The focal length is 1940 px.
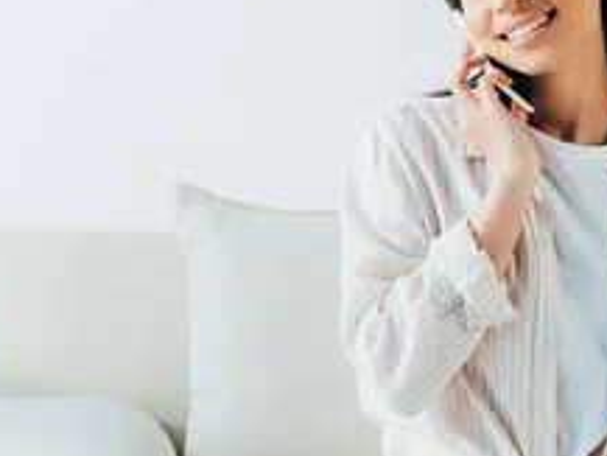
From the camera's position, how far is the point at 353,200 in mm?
2007

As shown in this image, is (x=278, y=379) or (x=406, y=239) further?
(x=278, y=379)

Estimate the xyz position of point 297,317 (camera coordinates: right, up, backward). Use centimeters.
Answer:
(-1, -11, -234)

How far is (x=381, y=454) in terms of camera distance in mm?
2324

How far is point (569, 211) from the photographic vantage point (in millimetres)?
1996

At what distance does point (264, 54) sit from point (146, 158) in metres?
0.22

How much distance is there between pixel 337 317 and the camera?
2.35 metres

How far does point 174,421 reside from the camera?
8.08 feet

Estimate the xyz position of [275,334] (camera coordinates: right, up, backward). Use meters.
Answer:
(-0.03, -0.13, -2.33)

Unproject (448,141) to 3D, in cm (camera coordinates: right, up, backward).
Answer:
(15, 9, -200)

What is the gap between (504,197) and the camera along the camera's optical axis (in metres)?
1.88

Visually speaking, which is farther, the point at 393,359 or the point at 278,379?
the point at 278,379

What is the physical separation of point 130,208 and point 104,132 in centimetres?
11

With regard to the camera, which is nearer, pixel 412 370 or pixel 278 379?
pixel 412 370

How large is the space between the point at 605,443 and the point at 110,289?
782mm

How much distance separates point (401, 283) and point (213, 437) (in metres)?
0.52

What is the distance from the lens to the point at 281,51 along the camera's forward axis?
2.73 m

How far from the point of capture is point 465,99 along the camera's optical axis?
1990 mm

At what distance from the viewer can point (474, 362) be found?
1.94m

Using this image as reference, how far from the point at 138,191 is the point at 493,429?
0.96 meters

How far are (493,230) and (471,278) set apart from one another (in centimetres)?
6
